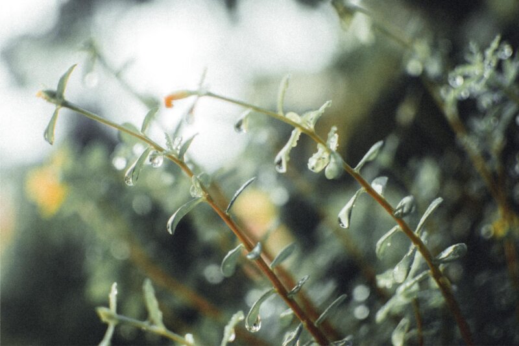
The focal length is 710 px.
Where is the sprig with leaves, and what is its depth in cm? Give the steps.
Location: (333, 172)
Opposite edges: (178, 91), (471, 338)
Apparent size = √((471 - 178)² + (338 - 91)²) = 383 px
Real size ≈ 11.0 cm
Distance from the camera = focal length · real size / apparent size = 710 · 11.0 / 383 = 20.4 cm
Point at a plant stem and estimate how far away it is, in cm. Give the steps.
Location: (389, 210)
Opposite edges: (191, 91), (471, 337)
Apparent size = √((471 - 191)² + (337 - 91)²) = 373 px
Real size ≈ 10.7 cm
Distance from the camera = focal length · real size / apparent size = 710 · 10.7 / 373 = 20.4 cm
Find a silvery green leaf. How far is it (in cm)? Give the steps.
Location: (152, 304)
Opposite edges: (145, 280), (158, 326)
Apparent size = √((158 - 145)² + (326 - 280)²) = 48 px
Real size ≈ 1.4 cm
Distance from the camera = focal length · real size / apparent size = 710 · 1.4 / 48 = 20.7 cm
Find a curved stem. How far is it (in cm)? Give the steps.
Location: (226, 221)
Opposite edges: (65, 100), (327, 339)
Apparent size = √((327 - 65)² + (339 - 100)²) = 355 px
Real size ≈ 10.2 cm
Distance from the camera = focal length · real size / apparent size = 710 · 10.2 / 355 = 20.4 cm
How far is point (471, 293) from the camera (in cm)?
29.3
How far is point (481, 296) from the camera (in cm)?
29.0
